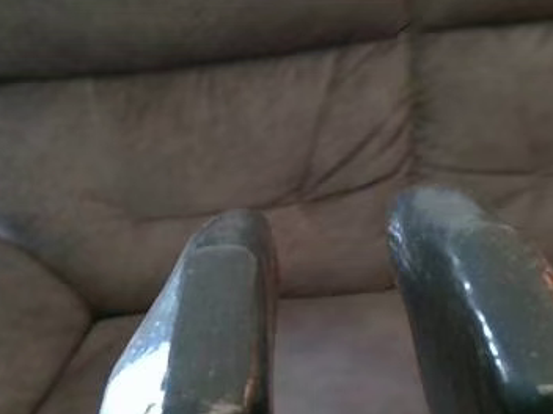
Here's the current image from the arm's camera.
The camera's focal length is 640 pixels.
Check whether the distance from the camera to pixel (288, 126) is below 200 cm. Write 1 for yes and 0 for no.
1
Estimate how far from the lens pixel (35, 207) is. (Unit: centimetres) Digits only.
82.0
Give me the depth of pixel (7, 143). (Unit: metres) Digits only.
0.824
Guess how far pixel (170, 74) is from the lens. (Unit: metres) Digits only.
0.820
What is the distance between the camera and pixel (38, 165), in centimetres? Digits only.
81.9
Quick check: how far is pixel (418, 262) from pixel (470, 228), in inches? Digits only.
0.4
